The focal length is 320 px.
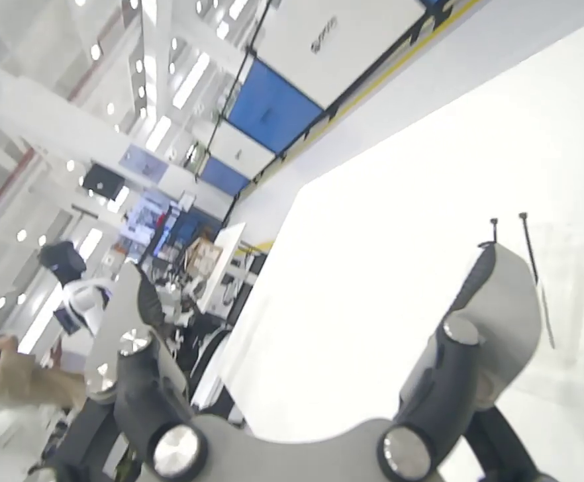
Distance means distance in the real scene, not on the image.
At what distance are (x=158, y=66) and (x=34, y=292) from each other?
475.9 centimetres

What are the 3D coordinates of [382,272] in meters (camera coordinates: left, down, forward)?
(-0.128, 0.043, 0.406)

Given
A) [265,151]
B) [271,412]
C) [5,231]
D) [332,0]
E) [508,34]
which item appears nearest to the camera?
[271,412]

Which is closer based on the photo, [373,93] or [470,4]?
[470,4]

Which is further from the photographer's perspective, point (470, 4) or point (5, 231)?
point (5, 231)

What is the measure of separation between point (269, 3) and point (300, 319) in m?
2.884

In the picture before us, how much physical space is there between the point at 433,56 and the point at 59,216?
6399 millimetres

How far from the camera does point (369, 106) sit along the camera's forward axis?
8.205 feet

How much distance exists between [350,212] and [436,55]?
6.394 feet

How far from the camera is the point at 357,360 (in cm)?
36.3

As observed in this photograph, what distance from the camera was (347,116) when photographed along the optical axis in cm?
282.8

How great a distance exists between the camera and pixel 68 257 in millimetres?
1810

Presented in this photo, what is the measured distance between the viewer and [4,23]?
13.261 feet

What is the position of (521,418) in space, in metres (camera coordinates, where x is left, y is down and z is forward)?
(-0.160, 0.123, 0.196)

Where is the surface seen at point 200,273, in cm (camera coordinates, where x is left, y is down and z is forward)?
(58.0, 21.6, 196.6)

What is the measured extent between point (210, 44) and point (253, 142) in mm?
2379

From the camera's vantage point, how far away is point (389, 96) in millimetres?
2258

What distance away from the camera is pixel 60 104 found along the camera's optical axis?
4746 millimetres

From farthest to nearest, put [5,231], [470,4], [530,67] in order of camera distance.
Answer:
[5,231]
[470,4]
[530,67]

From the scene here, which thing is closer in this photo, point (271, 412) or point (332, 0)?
point (271, 412)

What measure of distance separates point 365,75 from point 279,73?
901mm

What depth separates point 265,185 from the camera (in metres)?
4.580

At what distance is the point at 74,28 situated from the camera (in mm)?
4961
